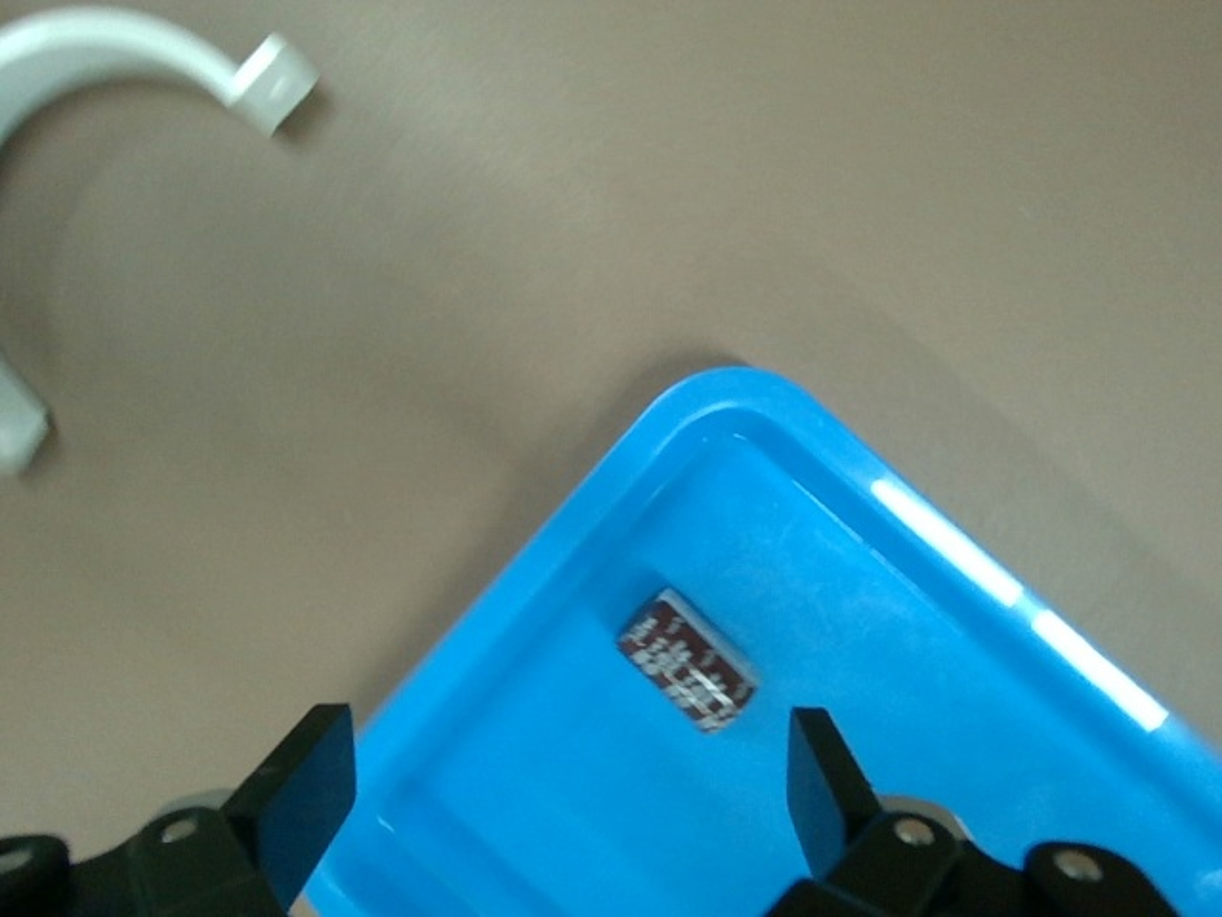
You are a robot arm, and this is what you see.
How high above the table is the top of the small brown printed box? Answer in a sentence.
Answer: Its top is 24 mm up.
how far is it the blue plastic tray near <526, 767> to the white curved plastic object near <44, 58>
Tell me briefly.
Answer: Roughly 314 mm in a straight line.
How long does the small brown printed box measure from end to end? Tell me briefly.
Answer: Around 48 mm long.
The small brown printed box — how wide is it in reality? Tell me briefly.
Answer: Around 29 mm across.
